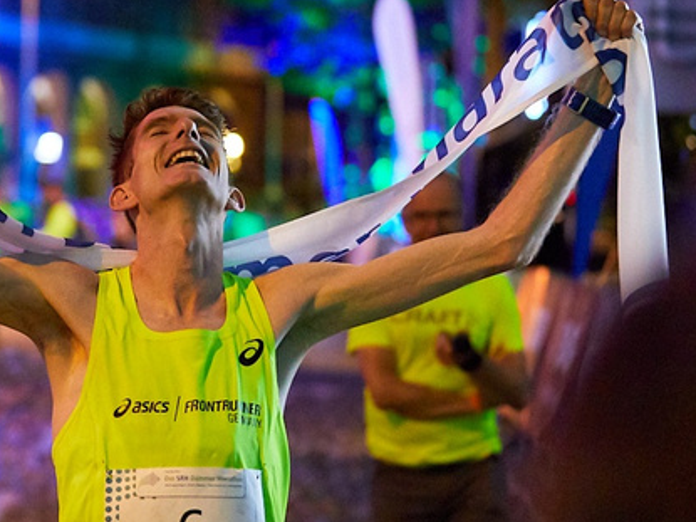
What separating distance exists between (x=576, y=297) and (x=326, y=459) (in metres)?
3.45

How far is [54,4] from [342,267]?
60345 mm

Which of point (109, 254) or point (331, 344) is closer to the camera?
point (109, 254)

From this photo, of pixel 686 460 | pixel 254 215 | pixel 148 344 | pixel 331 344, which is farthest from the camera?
pixel 254 215

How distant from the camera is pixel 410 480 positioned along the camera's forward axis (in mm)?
5484

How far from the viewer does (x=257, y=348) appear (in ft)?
10.1

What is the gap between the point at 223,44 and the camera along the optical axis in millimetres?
69814

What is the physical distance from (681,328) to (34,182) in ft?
192

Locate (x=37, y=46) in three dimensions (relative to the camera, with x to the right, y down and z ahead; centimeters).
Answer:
(-1226, -851, 6027)

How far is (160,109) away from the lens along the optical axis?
337cm

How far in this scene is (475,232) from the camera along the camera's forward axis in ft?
10.7

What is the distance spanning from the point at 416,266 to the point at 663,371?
2.06m

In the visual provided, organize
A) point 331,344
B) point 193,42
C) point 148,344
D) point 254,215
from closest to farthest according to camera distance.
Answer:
point 148,344 < point 331,344 < point 254,215 < point 193,42

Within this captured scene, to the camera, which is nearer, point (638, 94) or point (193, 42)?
point (638, 94)

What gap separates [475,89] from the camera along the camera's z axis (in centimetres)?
2309

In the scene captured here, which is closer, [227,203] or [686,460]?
[686,460]

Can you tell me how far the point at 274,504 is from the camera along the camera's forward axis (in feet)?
9.99

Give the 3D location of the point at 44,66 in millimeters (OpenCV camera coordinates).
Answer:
(-12135, -7807, 60986)

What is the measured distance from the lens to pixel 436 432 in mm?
5520

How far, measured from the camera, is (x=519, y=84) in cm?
360

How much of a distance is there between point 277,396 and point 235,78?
6799cm

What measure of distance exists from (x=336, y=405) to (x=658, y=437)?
15439mm

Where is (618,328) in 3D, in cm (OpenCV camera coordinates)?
(20, 5, 117)
